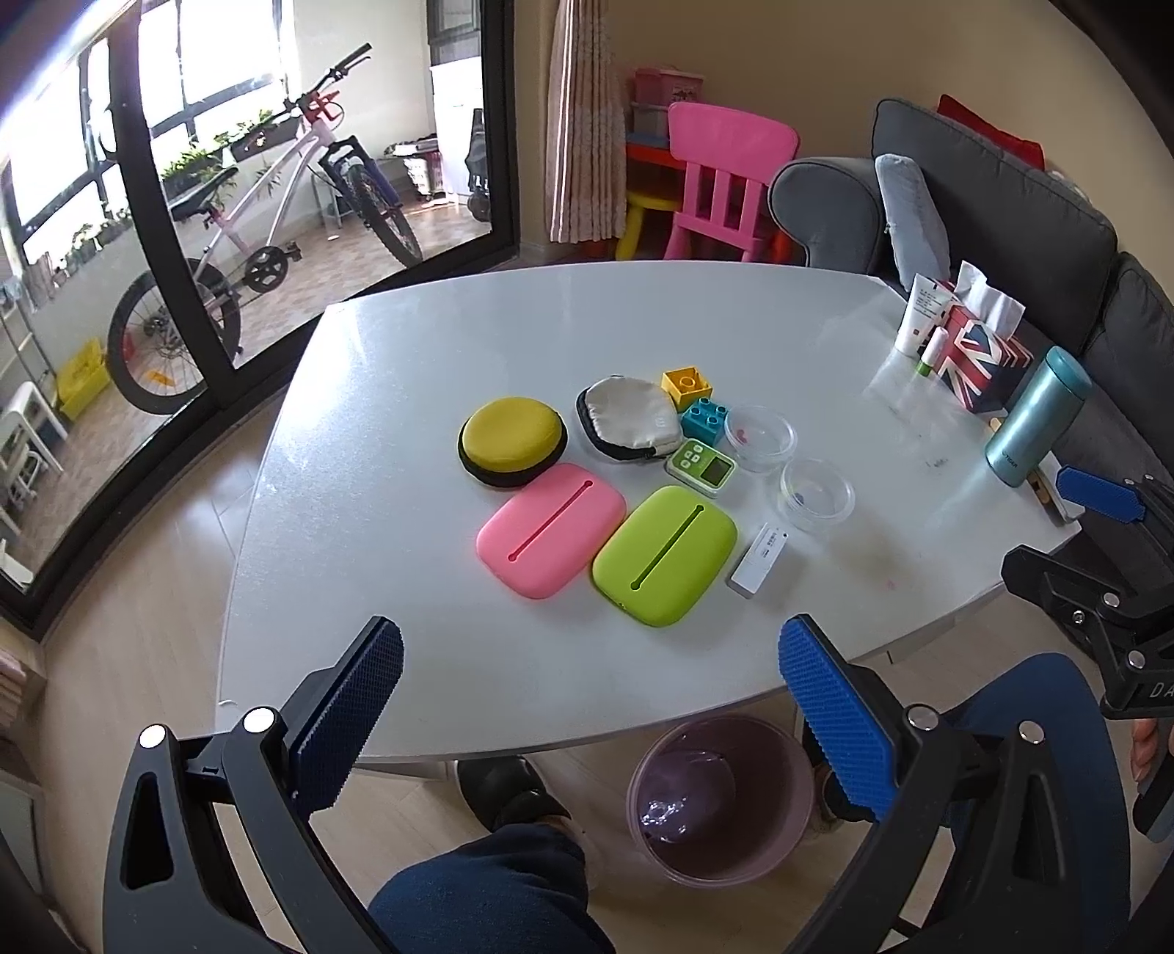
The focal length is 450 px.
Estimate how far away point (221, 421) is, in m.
0.999
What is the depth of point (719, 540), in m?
0.285
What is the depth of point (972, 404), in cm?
40.2
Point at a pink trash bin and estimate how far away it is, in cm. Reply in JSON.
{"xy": [760, 829], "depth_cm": 43.2}
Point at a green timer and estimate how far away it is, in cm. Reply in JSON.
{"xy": [695, 465], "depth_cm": 33.2}
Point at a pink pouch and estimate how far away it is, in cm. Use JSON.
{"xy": [552, 528], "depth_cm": 28.7}
